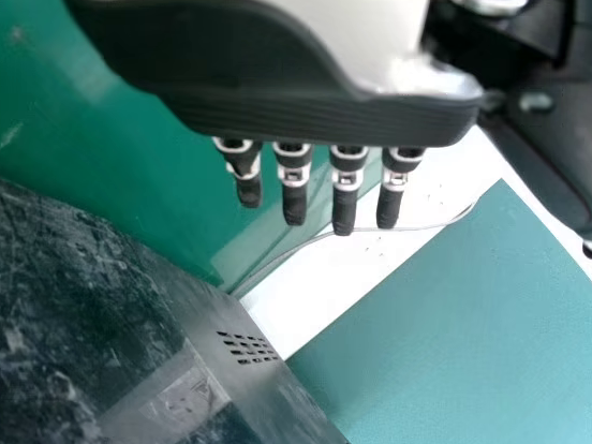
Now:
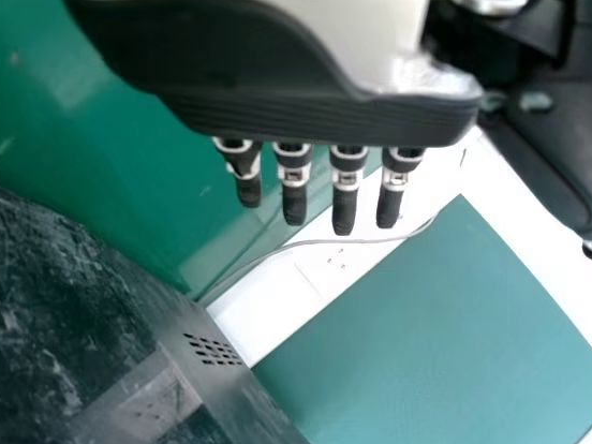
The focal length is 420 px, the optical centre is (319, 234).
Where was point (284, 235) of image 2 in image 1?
[318, 225]
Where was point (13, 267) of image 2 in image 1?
[20, 274]
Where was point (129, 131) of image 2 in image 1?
[153, 114]
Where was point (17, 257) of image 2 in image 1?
[26, 262]
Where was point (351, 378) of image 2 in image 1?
[389, 370]
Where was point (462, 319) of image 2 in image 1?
[504, 308]
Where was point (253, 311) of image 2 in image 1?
[288, 302]
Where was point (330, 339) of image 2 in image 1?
[368, 330]
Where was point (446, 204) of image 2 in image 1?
[487, 189]
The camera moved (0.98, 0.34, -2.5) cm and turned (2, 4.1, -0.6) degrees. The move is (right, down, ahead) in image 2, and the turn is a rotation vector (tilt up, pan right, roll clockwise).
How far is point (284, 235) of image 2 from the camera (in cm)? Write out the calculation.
Match in image 1: (318, 225)
Lens distortion: small
Corrected for the turn = (318, 225) rotated by (-2, -4.1, 0.6) degrees = (288, 239)
Shift in x = 288 − 284 = 4 px, too small to triangulate
Depth by eye ≈ 61.4 cm
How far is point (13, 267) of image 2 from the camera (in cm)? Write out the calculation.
Match in image 1: (20, 274)
Lens distortion: too large to triangulate
Depth by eye ≈ 13.6 cm
